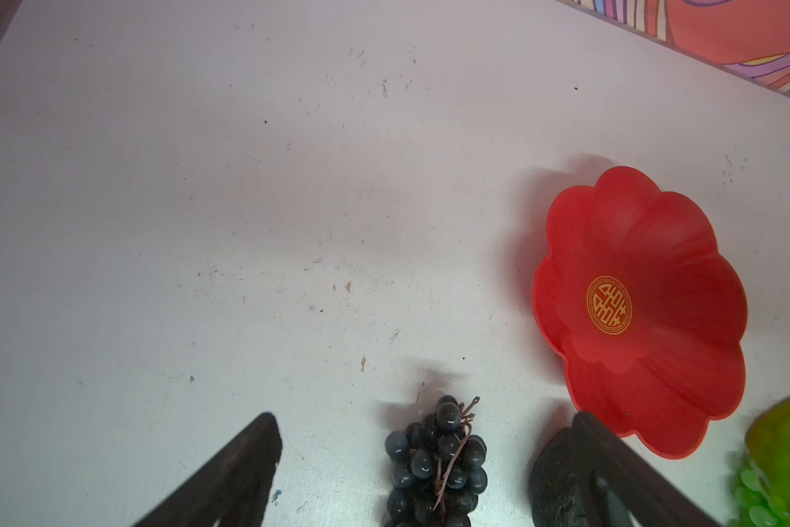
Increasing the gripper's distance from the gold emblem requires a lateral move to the left.
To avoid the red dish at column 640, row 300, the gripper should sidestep left.
